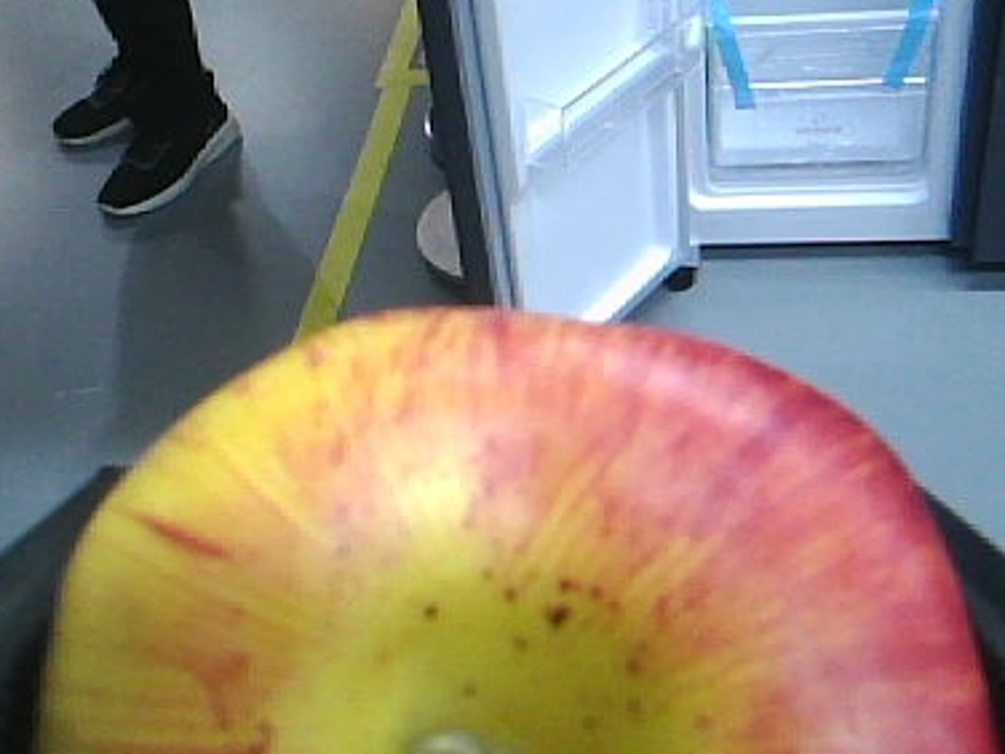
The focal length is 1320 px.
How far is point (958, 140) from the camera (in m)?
1.713
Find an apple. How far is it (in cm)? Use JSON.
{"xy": [493, 616], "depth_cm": 8.5}
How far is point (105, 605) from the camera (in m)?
0.087
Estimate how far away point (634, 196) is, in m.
1.649
